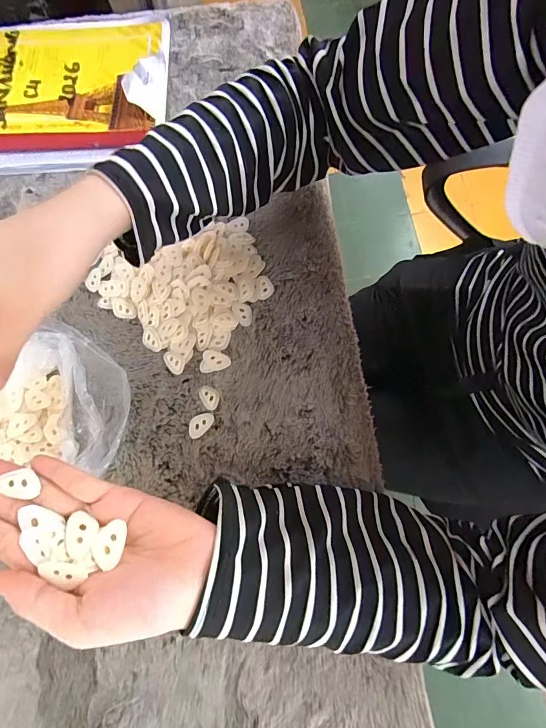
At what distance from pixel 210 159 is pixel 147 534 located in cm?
25.2

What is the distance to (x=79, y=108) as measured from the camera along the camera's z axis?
0.44 meters

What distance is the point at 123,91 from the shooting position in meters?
0.43

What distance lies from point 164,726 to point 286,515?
18.5 centimetres

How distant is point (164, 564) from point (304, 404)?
17.7cm

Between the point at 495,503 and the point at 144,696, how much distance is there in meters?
0.47

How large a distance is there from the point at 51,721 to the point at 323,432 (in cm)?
30.1

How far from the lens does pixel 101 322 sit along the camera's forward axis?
387mm

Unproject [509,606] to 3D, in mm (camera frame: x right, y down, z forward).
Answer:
(153, 157, 253)

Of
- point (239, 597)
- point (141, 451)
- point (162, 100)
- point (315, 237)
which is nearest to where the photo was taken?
point (239, 597)

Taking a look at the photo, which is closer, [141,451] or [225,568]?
[225,568]

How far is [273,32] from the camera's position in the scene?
18.39 inches

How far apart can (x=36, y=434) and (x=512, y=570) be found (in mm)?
387

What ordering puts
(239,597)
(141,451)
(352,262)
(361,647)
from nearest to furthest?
(239,597)
(361,647)
(141,451)
(352,262)

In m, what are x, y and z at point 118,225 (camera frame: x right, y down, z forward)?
(-0.096, -0.086, 0.243)

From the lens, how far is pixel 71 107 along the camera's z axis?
442 millimetres

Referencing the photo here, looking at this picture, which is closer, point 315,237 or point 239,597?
point 239,597

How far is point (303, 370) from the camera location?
0.36 metres

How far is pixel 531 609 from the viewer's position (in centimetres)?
25.3

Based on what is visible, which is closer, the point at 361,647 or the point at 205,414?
the point at 361,647

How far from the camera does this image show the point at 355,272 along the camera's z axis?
1181 mm

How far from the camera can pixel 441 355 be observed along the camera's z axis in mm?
511

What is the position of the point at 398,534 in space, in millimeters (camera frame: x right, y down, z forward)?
(97, 132, 302)
